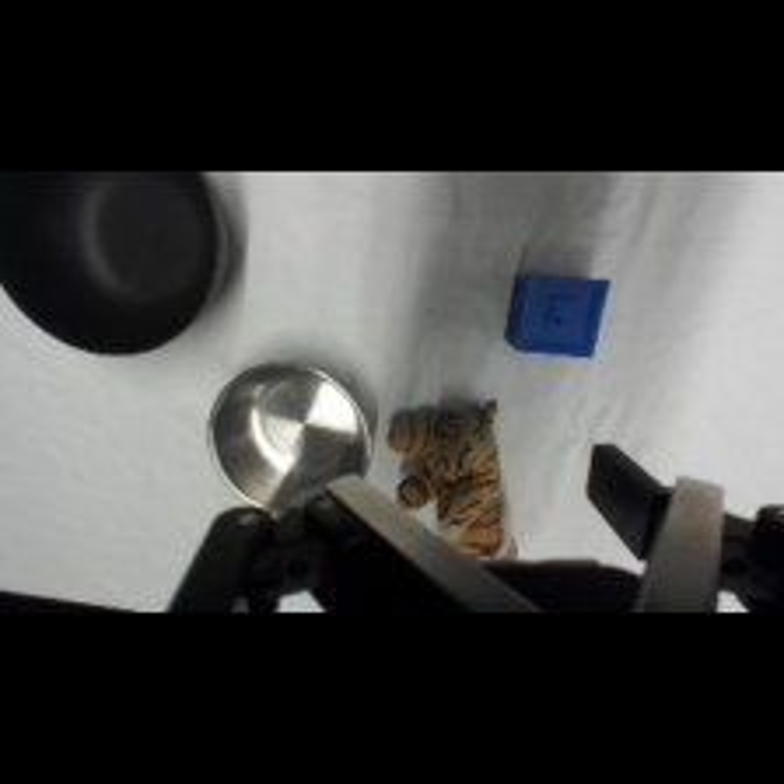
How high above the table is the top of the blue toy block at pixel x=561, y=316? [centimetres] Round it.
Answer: about 5 centimeters
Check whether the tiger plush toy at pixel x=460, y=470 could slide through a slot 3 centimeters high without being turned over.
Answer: no
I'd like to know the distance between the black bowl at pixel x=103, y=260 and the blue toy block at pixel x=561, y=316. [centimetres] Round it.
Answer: about 38 centimeters
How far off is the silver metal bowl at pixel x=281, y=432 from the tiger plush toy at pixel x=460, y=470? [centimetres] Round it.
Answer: about 17 centimeters
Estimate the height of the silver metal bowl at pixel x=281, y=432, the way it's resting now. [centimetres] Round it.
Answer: about 4 centimeters
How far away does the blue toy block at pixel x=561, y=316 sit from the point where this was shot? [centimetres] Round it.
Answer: about 30 centimeters
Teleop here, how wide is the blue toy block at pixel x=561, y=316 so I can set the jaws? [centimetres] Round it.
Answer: about 6 centimeters
